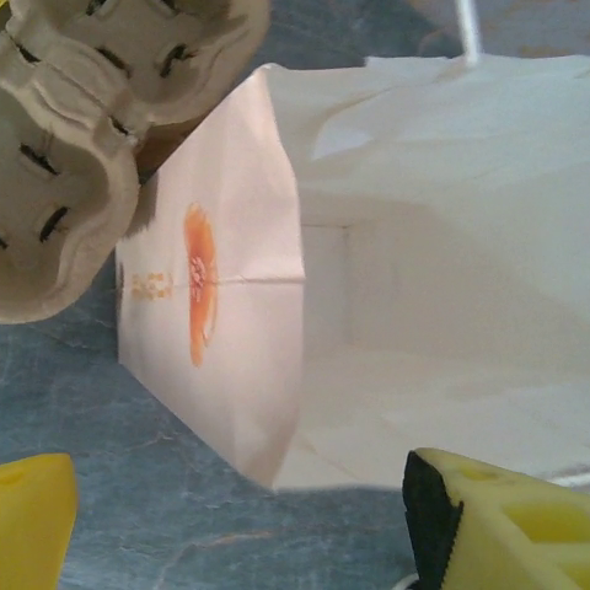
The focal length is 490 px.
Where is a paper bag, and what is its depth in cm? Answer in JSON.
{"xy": [451, 197], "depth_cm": 31.1}
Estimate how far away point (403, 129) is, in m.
0.189
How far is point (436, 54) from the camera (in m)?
0.478
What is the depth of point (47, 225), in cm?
25.0
